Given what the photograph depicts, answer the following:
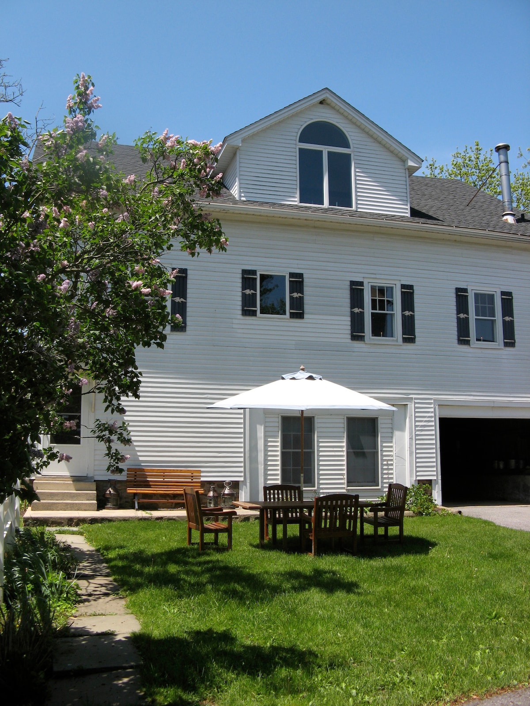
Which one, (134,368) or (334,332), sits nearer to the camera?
(134,368)

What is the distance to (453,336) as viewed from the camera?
16.2 m

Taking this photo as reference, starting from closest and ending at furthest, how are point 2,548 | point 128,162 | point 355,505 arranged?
point 2,548 → point 355,505 → point 128,162

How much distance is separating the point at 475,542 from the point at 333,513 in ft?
9.66

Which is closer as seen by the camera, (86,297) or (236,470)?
(86,297)

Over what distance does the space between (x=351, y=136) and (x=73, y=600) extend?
13.5 meters

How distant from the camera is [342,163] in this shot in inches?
639

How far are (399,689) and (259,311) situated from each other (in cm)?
1078

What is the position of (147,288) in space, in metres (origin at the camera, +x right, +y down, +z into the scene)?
(-1.16, -0.64, 6.21)

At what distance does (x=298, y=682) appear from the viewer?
456 cm

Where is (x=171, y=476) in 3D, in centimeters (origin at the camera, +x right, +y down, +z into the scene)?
(-206, 271, 1374)

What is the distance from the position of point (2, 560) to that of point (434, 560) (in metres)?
5.91

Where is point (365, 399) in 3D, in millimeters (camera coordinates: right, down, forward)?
(1569, 738, 9812)

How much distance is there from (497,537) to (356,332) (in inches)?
237

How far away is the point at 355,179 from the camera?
53.0ft

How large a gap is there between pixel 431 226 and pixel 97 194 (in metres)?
11.2

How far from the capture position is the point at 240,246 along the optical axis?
14.8 m

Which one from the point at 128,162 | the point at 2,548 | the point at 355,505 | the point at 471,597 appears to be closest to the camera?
the point at 2,548

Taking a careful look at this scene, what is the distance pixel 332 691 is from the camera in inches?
175

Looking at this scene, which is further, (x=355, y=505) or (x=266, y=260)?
(x=266, y=260)

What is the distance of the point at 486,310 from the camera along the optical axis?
16.8m

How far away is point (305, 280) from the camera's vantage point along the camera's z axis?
15.1m

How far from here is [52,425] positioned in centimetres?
700
